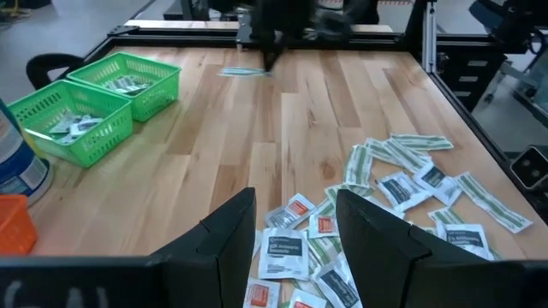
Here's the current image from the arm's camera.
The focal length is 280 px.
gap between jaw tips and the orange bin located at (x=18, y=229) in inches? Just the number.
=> 12.5
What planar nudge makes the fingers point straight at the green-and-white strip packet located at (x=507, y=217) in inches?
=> right by 10.7, down by 5.1
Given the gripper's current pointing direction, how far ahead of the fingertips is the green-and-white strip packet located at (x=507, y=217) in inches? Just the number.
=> 7.7
